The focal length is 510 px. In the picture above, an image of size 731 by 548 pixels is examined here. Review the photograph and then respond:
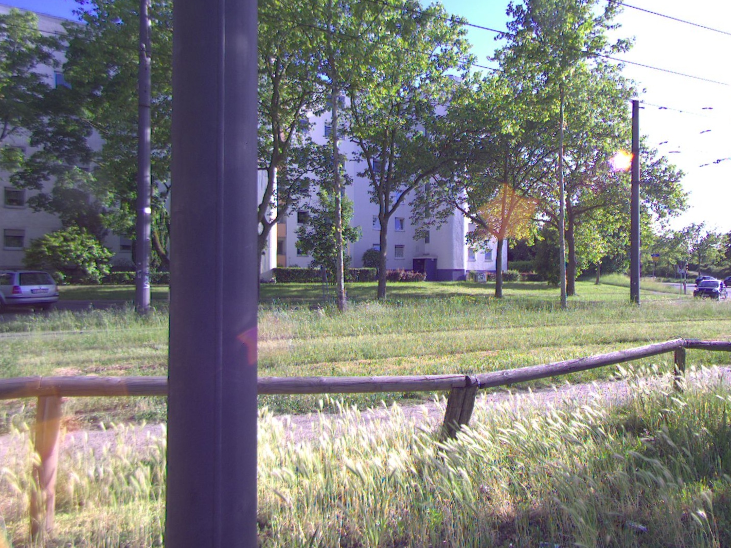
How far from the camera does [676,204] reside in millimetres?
30210

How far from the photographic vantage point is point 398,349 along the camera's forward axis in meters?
8.72

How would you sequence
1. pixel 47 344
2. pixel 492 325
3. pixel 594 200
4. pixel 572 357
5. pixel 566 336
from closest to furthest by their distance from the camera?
pixel 572 357, pixel 47 344, pixel 566 336, pixel 492 325, pixel 594 200

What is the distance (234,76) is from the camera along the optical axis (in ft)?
6.37

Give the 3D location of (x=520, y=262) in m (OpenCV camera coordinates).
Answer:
(20.94, -1.43, 66.73)

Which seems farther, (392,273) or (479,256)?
(479,256)

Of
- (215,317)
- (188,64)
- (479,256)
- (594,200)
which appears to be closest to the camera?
(188,64)

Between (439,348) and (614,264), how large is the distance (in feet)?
213

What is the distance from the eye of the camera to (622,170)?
27661mm

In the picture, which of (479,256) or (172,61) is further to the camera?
(479,256)

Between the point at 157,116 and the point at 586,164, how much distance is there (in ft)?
99.1

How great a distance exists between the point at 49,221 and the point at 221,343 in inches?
1390

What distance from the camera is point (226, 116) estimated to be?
1.98 meters

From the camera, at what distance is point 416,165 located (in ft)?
95.4

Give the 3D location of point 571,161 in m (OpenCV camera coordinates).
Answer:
(15.49, -8.15, 36.64)

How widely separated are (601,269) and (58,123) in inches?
2376

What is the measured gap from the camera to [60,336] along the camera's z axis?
32.2ft

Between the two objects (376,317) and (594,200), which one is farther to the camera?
(594,200)

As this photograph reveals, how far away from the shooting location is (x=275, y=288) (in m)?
30.5

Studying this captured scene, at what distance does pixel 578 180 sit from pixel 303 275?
22.5 m

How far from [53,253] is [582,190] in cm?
3353

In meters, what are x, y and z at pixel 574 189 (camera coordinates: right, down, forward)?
(15.77, -6.13, 36.80)

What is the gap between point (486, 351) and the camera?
326 inches
